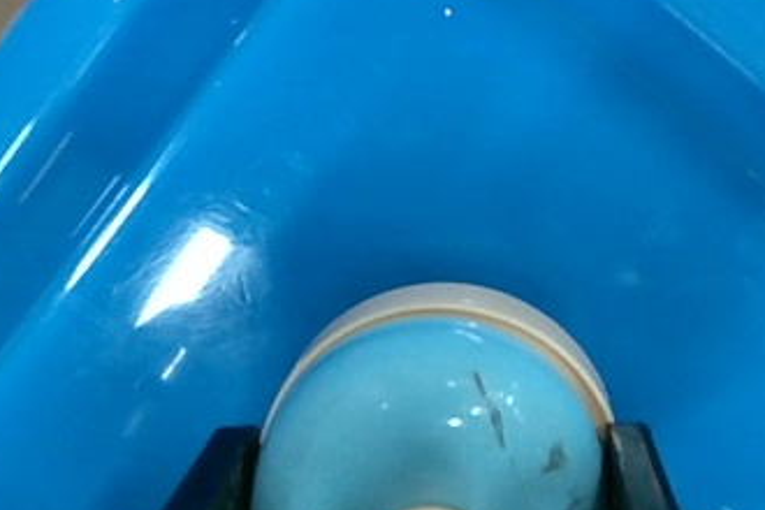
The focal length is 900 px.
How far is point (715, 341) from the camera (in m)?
0.18
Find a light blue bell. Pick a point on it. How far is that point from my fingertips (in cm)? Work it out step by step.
Where the fingertips would meet: at (430, 462), depth ≈ 16.4 cm
Light blue bell: at (427, 469), depth ≈ 12.4 cm
Forward = object depth - fingertip depth = 12.4 - 16.4 = -4.0 cm
Right of the fingertips ≈ 0.2 cm
Down from the fingertips ≈ -1.3 cm
Total distance = √(forward² + right² + down²) = √((-4.0)² + 0.2² + (-1.3)²) = 4.2 cm
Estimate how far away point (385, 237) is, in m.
0.17
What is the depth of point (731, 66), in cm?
14.4
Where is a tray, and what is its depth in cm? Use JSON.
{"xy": [508, 110], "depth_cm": 17.1}
